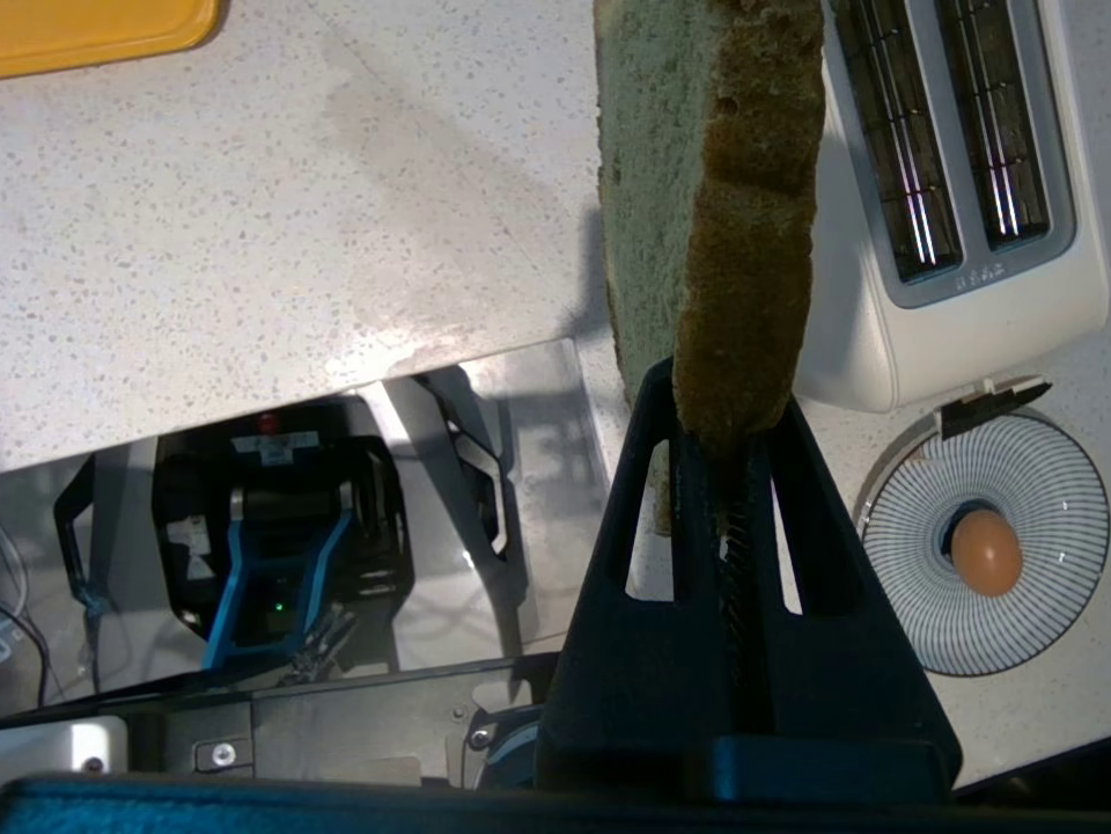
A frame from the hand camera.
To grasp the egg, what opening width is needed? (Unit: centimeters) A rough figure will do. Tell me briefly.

Just about 5cm.

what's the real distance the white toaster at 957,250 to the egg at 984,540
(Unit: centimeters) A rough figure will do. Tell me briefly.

Approximately 26cm.

